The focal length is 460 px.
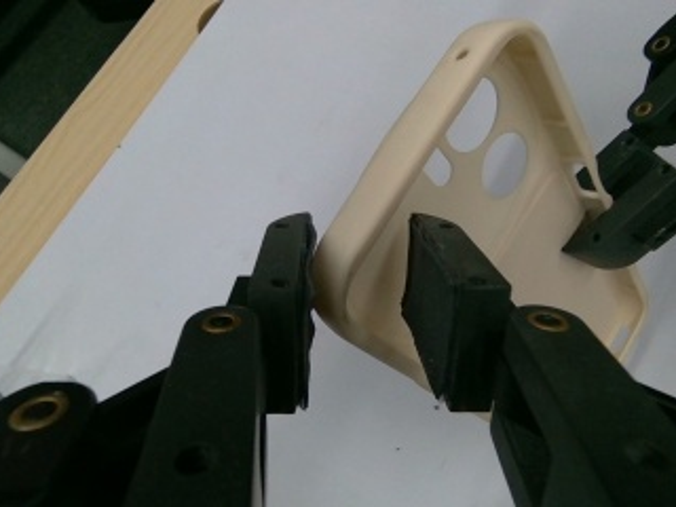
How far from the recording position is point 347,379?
24.7cm

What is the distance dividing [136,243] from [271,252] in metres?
0.243

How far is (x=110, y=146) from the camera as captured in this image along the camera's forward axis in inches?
14.52

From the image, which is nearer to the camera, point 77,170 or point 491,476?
point 491,476

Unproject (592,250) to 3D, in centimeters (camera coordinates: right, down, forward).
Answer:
(9.4, -0.1, 17.0)

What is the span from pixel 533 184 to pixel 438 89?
0.073 m

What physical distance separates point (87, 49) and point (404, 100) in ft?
4.639

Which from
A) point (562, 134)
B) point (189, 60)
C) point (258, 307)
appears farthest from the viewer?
point (189, 60)

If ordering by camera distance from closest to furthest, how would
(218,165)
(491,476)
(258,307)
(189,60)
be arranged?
(258,307), (491,476), (218,165), (189,60)

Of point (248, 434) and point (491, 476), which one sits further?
point (491, 476)

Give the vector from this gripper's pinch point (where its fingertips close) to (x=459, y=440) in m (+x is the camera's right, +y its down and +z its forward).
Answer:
(0.052, 0.090, 0.115)

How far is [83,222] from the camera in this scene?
32.2 centimetres

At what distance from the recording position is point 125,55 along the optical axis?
40.3cm

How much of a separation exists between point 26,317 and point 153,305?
3.77 inches

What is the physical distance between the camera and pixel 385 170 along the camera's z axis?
0.357ft

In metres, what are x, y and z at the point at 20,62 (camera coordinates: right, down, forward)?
(-0.985, -0.592, 1.395)

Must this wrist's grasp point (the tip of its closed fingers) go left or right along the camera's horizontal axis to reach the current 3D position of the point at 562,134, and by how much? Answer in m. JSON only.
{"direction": "right", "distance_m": 0.069}

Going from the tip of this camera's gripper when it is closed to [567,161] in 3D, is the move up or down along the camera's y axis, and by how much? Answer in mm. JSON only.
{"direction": "up", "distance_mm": 35}

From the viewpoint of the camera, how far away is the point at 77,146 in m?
0.377

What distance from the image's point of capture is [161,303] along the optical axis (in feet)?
0.939

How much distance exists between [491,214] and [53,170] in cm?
36.2

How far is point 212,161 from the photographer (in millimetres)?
316

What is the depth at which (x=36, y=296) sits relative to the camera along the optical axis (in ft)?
1.012

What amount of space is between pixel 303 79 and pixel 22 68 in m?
1.489

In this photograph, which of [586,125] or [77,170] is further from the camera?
[77,170]

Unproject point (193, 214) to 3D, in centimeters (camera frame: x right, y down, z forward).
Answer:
(-9.6, -2.6, 30.4)

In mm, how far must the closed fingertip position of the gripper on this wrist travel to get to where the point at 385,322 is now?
28
